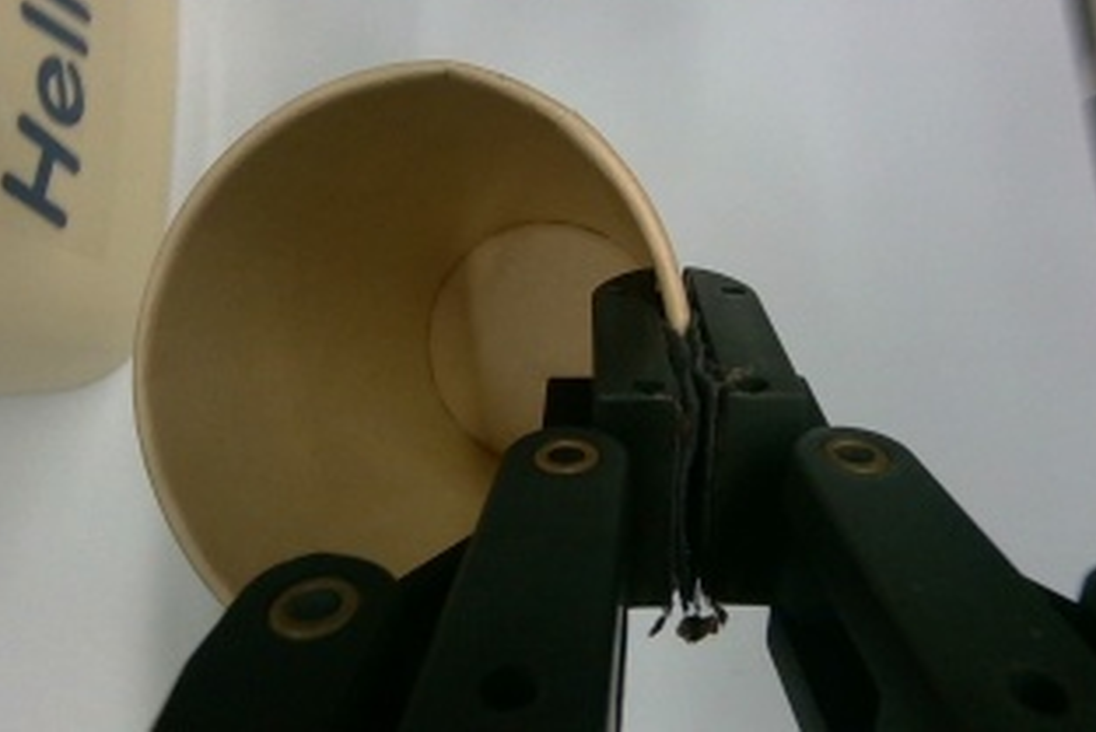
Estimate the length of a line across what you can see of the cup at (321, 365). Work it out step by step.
Actual size ≈ 7.5 cm
Edge pixels: (165, 512), (584, 120)
Size in pixels = sqrt((584 - 165)^2 + (512 - 120)^2) = 574 px
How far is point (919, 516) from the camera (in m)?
0.065
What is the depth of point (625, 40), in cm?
21.4
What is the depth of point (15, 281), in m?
0.149
